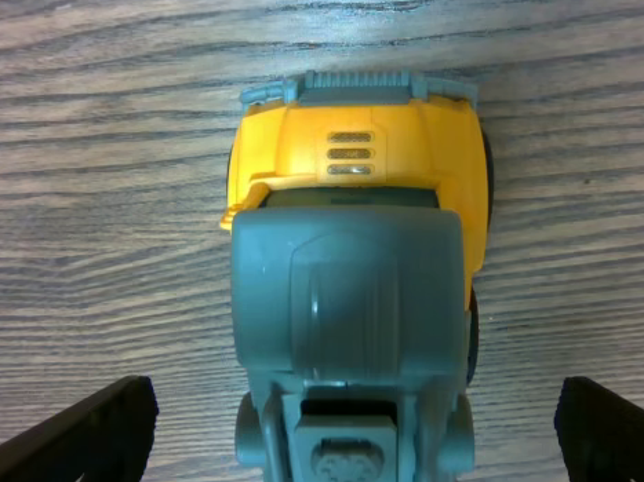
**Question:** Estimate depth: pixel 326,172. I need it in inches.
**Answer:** 3.3 in.

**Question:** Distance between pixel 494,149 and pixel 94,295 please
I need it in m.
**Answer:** 0.141 m.

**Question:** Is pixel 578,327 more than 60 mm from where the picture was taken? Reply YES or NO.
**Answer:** YES.

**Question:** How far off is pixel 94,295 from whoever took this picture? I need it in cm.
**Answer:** 16.0 cm.

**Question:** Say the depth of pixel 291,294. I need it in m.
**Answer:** 0.073 m.

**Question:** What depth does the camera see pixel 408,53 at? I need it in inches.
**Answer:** 4.7 in.

